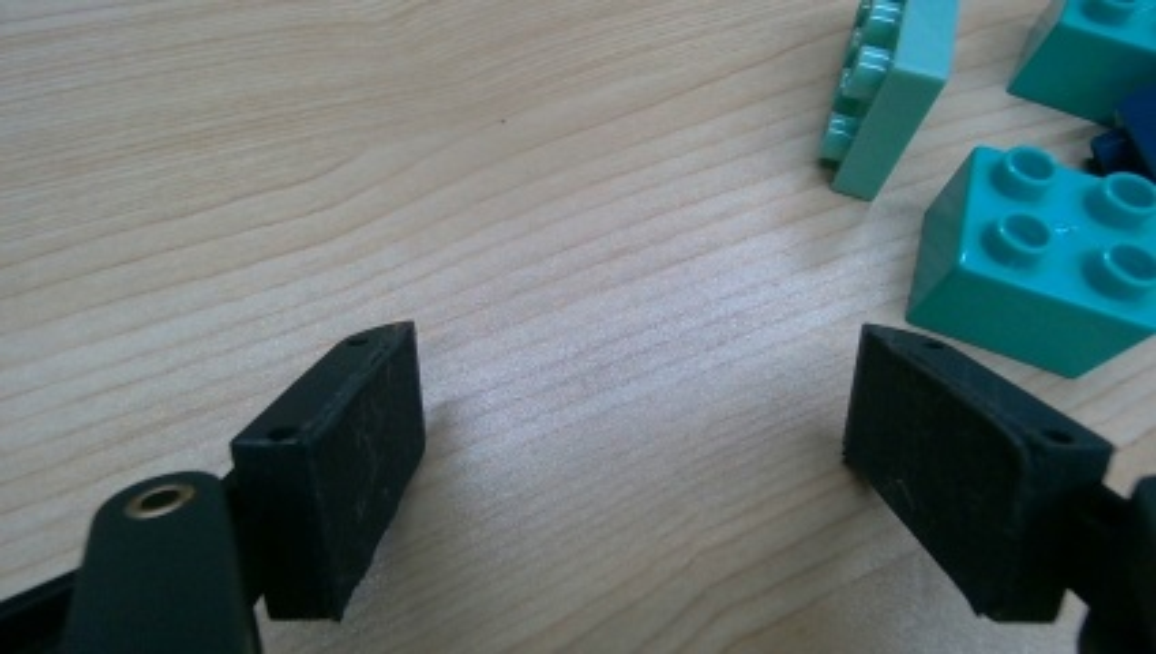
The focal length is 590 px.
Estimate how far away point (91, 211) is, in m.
0.128
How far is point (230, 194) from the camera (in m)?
0.131
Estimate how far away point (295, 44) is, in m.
0.155
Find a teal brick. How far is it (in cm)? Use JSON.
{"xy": [1045, 260], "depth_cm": 10.0}
